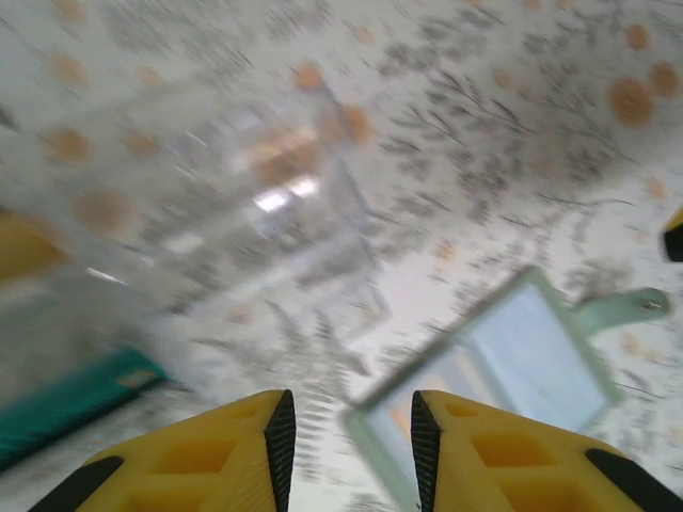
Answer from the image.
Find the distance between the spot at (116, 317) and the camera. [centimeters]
About 21.3 cm.

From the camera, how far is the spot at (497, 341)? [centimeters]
About 25.5 cm.

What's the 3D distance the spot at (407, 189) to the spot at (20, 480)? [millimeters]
About 250 mm.

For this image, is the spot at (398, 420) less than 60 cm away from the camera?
Yes.

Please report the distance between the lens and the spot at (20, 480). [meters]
About 0.196 m.

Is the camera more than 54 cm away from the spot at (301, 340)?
No.

